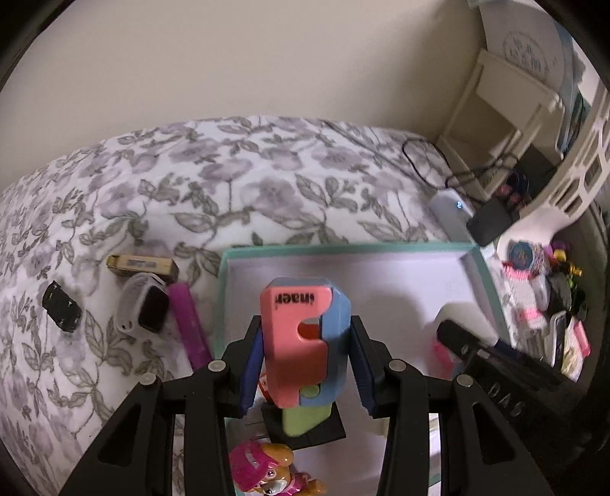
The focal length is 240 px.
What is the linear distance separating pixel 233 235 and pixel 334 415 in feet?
0.607

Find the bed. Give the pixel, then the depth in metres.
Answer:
(114,190), 0.239 metres

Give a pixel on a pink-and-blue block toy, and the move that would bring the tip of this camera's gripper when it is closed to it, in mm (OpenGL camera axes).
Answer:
(305,336), offset (1, 0, 24)

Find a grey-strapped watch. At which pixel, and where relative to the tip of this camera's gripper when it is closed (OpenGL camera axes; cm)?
(146, 309), offset (-12.7, -0.3, -2.6)

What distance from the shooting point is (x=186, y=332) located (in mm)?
170

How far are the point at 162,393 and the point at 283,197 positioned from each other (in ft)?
0.771

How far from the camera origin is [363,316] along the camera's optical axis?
20.5 centimetres

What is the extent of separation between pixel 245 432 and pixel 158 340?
10.8cm

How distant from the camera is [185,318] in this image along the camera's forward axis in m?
0.175

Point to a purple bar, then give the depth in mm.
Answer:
[189,324], 174 mm

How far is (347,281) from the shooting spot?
220mm

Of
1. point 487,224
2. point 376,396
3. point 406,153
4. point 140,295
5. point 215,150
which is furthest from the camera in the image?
point 406,153

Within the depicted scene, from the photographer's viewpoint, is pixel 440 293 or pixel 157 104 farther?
pixel 157 104

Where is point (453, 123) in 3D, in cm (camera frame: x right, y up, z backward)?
(36.1, 33.6, -40.5)

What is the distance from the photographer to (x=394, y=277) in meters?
0.230

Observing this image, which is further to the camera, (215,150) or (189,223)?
(215,150)

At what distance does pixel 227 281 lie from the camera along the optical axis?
7.62 inches

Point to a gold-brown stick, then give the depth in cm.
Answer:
[142,263], 18.0 cm

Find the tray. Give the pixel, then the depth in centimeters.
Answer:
[486,282], 22.4 centimeters

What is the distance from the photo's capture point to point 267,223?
241 mm

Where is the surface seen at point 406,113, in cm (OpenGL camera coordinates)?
(23.0, 33.2, -41.0)

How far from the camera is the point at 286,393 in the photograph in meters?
0.105

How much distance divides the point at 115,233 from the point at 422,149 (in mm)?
536
